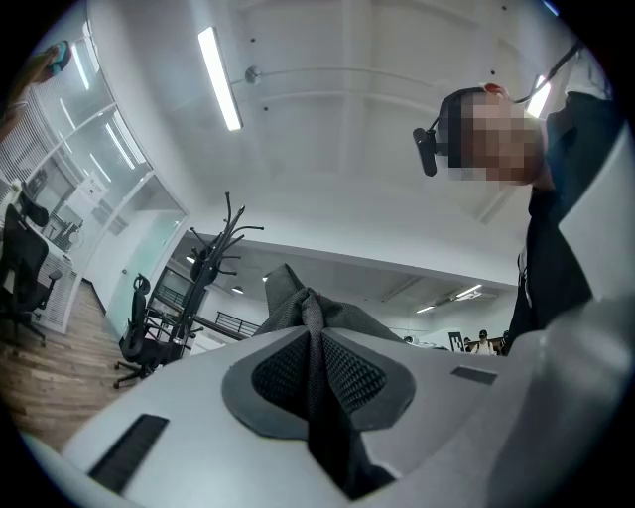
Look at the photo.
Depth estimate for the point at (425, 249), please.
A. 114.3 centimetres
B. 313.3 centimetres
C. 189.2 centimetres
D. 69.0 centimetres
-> C
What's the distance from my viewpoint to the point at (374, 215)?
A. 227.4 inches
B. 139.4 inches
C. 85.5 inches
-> C
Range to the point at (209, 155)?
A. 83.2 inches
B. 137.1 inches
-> A
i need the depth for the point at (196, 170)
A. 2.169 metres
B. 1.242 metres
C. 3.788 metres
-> A
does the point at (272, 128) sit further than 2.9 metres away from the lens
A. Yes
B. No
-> B
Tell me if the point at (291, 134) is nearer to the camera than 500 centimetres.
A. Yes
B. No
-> A
